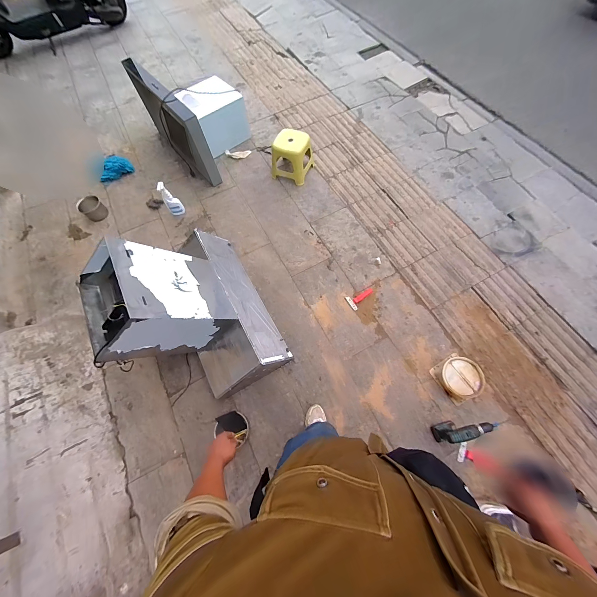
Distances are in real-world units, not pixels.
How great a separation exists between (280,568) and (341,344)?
48.59 inches

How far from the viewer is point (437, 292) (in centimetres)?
148.4

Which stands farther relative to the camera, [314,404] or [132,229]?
[132,229]

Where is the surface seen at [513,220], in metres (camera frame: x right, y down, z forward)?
(1.474, -0.537, 1.741)

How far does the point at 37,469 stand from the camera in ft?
3.560

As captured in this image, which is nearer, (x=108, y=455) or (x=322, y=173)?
(x=108, y=455)

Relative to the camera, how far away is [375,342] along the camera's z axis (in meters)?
1.391

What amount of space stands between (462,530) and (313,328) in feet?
3.936

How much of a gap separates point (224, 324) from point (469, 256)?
152.2cm

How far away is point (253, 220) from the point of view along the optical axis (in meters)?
1.741

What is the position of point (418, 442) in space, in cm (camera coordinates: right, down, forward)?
(56.6, 67.9, 119.3)

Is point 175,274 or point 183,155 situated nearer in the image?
point 175,274

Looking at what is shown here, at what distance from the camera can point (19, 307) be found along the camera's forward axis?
1531 mm

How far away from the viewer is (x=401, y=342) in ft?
4.561

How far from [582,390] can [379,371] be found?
0.961 metres

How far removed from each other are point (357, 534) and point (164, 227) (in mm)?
1932

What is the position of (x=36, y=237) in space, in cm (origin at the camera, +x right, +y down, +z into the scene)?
(-180.5, -42.0, 174.7)

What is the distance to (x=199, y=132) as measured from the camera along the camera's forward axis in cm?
159.2

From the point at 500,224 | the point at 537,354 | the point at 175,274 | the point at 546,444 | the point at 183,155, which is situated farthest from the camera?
the point at 183,155

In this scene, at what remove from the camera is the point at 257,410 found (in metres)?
1.270

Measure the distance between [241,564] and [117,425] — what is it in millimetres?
1418

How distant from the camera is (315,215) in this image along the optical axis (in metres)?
1.749

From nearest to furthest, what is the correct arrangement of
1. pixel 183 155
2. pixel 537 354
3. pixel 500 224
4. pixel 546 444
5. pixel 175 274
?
1. pixel 175 274
2. pixel 546 444
3. pixel 537 354
4. pixel 500 224
5. pixel 183 155
